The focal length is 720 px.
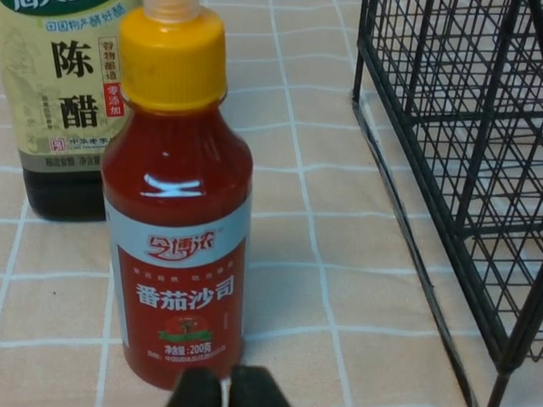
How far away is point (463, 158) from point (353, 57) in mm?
157

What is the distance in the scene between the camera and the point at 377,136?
1.394 feet

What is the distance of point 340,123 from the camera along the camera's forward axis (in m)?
0.43

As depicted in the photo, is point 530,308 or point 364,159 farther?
point 364,159

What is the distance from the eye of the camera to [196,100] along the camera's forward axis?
197mm

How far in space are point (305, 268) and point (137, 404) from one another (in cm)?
10.5

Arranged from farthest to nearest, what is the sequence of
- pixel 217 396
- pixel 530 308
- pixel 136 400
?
pixel 136 400, pixel 530 308, pixel 217 396

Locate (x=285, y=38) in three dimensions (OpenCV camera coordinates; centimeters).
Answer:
(1.0, -11.5, 51.6)

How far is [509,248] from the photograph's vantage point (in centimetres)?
34.0

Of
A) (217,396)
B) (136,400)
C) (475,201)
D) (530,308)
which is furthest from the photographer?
(475,201)

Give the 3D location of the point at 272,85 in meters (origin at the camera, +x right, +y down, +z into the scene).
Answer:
(0.000, -0.075, 0.465)

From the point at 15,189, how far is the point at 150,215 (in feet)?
0.59

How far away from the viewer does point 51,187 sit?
0.33m

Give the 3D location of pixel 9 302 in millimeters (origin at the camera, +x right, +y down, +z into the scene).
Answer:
(-113, 43, 303)

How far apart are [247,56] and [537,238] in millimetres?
238

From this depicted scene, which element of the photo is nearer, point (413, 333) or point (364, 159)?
point (413, 333)

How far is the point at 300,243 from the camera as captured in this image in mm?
348

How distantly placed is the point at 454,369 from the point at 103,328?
143 millimetres

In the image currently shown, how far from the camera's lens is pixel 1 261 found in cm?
32.3

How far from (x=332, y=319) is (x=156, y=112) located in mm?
147

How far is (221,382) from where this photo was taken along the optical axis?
26.6 centimetres

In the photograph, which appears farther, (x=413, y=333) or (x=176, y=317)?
(x=413, y=333)

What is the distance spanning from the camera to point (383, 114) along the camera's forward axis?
1.451ft
